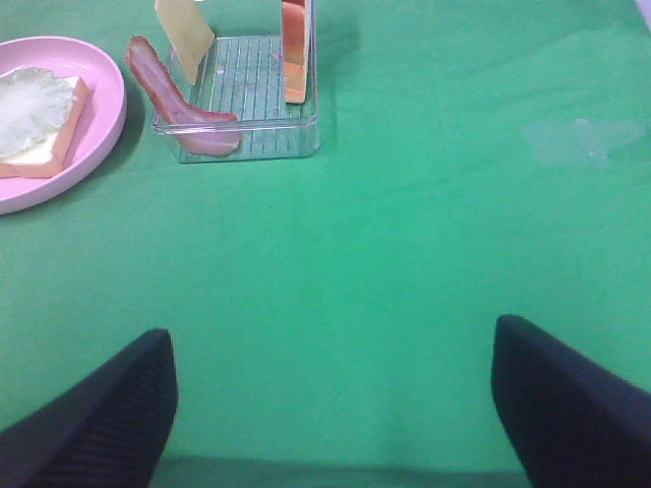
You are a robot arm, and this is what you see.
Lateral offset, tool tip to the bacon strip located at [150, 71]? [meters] Left by 0.127 meters.
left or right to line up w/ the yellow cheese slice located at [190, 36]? Left.
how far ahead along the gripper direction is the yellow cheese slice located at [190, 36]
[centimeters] 41.2 centimeters.
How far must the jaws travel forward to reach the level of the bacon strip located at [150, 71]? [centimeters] 30.7 centimeters.
